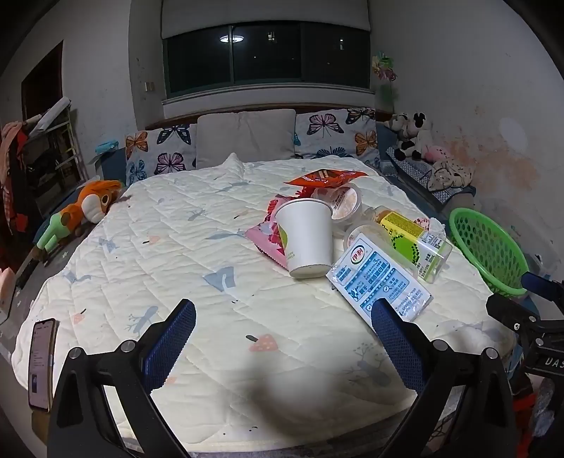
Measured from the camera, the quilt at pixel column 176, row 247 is 341 mm away.
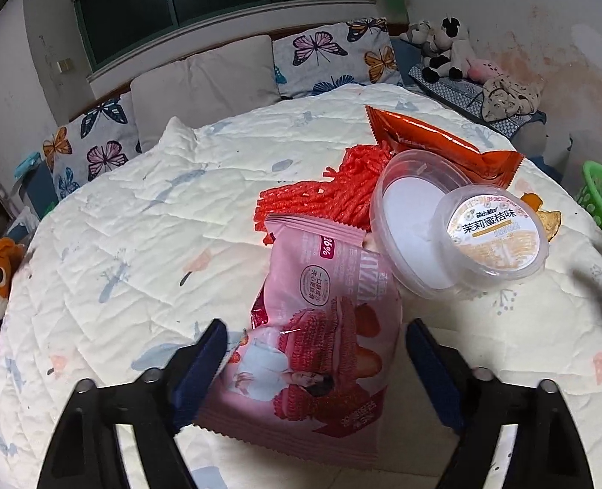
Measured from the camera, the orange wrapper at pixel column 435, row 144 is 141 mm away.
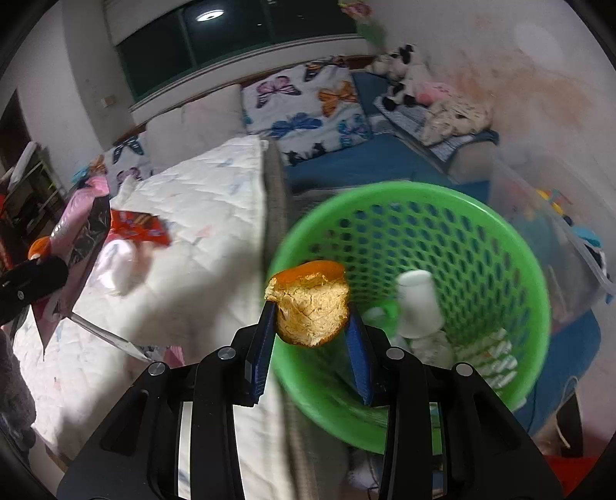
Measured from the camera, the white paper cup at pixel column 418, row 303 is 296 mm away.
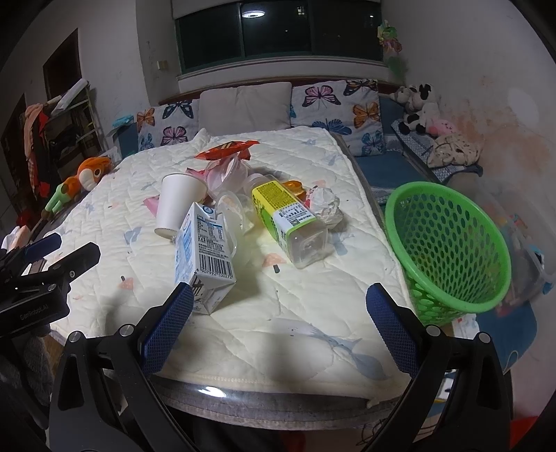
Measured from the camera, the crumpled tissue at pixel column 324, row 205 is 245 mm away.
